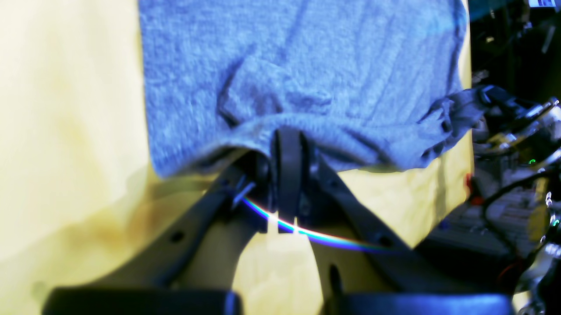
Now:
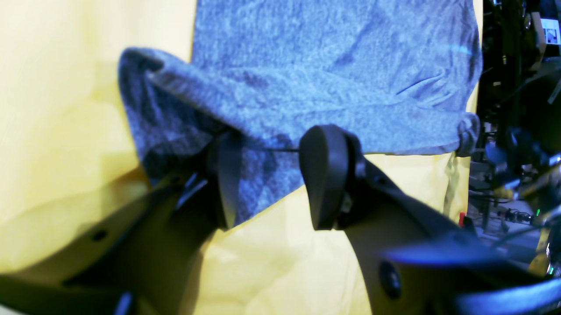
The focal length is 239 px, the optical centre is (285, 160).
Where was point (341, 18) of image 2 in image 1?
out of view
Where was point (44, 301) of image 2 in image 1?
on the gripper
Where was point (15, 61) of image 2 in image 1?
out of view
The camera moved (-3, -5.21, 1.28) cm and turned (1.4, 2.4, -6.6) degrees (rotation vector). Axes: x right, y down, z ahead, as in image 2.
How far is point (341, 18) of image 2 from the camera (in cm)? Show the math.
Same point in image 1: out of view, so can't triangulate
Depth by eye ≈ 20.1 cm
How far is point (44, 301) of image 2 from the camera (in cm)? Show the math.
Same point in image 1: it moves with the camera, so can't triangulate
Depth by eye ≈ 3.9 cm
